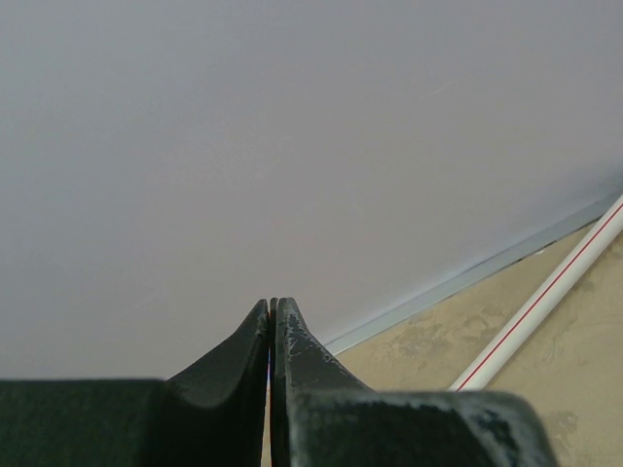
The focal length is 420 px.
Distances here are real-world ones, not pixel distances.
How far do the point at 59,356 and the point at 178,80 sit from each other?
1.193 feet

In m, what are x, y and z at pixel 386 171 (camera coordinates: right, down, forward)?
(0.080, -0.066, 0.450)

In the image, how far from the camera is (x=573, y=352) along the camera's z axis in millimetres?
446

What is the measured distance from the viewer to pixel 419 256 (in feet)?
1.77

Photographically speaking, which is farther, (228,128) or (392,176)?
(392,176)

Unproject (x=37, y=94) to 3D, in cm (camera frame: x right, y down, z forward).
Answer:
(-21.0, -10.6, 31.2)

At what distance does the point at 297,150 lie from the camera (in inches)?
16.00

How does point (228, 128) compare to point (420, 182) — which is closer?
point (228, 128)

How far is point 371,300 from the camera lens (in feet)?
1.86

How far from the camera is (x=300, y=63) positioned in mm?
356

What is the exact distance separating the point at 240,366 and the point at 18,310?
0.46 metres

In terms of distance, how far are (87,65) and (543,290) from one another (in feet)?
1.67

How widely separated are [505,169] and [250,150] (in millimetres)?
301

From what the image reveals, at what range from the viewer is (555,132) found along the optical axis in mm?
479

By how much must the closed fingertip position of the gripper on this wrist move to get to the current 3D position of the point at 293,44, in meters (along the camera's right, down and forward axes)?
(-0.003, -0.182, 0.197)

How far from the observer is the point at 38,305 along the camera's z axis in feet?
1.42

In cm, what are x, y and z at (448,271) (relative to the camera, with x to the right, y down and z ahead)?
(18.5, 5.2, 57.2)

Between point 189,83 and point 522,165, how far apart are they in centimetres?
38.4

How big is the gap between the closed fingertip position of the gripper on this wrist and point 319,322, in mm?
430

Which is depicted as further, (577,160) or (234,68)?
(577,160)

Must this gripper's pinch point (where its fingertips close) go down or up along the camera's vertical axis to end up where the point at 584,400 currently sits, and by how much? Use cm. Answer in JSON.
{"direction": "down", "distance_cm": 13.9}

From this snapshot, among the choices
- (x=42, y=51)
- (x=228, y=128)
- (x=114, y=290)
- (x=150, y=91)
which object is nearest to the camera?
(x=42, y=51)

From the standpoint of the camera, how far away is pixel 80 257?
1.350 feet

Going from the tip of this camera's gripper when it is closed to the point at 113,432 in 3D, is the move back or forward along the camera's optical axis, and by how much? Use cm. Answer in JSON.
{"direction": "back", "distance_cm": 11.8}

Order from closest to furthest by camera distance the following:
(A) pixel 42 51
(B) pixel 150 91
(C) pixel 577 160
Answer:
1. (A) pixel 42 51
2. (B) pixel 150 91
3. (C) pixel 577 160

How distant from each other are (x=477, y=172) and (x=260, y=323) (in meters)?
0.43

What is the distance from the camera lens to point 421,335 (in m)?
0.53
